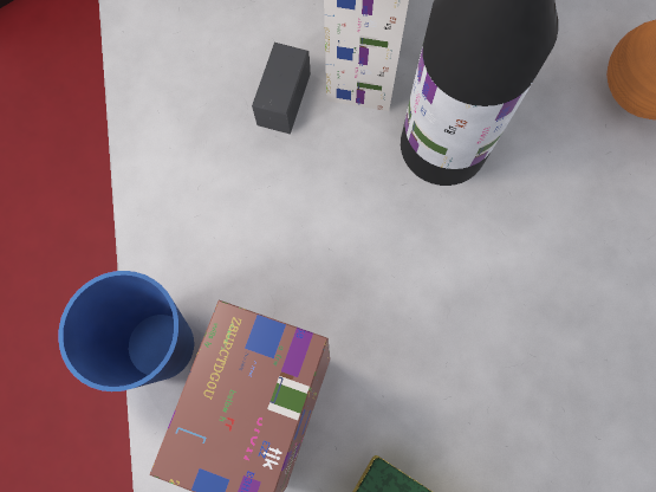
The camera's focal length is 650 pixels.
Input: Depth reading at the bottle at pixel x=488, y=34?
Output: 355 millimetres.
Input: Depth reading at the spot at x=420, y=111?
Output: 464 millimetres.
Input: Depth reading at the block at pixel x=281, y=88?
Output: 535 millimetres.
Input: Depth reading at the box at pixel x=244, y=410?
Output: 359 millimetres.
